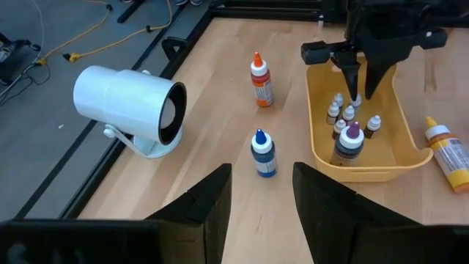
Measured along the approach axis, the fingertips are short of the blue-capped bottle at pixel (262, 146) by two hundred one millimetres.
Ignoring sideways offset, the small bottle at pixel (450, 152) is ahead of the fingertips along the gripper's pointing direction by two hundred six millimetres.
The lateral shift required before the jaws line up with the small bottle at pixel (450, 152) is two hundred eighty-nine millimetres to the right.
